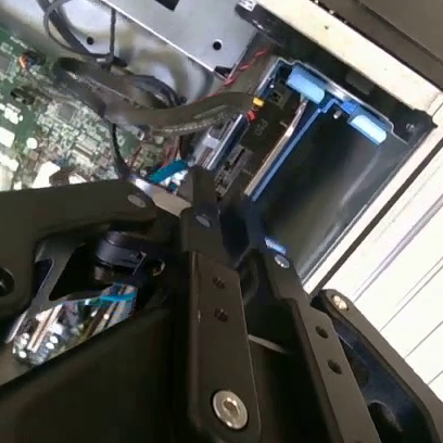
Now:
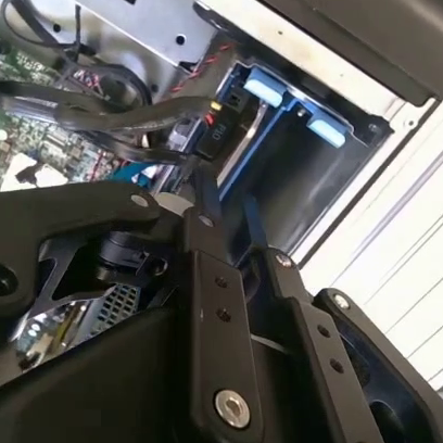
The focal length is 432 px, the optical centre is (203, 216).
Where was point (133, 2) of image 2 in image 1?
[172, 8]
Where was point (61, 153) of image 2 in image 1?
[88, 162]
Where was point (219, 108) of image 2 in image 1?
[261, 103]
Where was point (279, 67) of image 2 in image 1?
[322, 65]
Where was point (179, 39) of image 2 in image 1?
[216, 45]
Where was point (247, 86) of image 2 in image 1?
[289, 82]
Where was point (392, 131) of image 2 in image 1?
[435, 126]
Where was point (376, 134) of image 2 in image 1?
[414, 132]
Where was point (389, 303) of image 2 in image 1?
[414, 321]
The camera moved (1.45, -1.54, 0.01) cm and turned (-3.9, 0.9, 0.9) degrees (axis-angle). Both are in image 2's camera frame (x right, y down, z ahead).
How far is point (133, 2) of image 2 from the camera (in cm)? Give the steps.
Match in image 1: (172, 8)
Lens distortion: small
Corrected for the turn = (172, 8) rotated by (3.9, -0.9, -0.9) degrees = (160, -29)
Parallax in y = -29 - 2 = -31 px
Pixels from centre = -29 - 216 = -245 px
Depth = (focal length * move down - pixels from centre * move ahead) / parallax = (432 * (-1.54) - (-245) * 0.01) / (-31) = (-665.28 - (-2.45)) / (-31) = -662.83 / (-31) = 21.4 cm
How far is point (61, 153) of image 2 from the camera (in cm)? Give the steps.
Match in image 1: (88, 162)
Lens distortion: small
Corrected for the turn = (88, 162) rotated by (3.9, -0.9, -0.9) degrees = (78, 133)
Parallax in y = 133 - 153 = -20 px
Pixels from centre = 133 - 216 = -83 px
Depth = (focal length * move down - pixels from centre * move ahead) / parallax = (432 * (-1.54) - (-83) * 0.01) / (-20) = (-665.28 - (-0.83)) / (-20) = -664.45 / (-20) = 33.2 cm
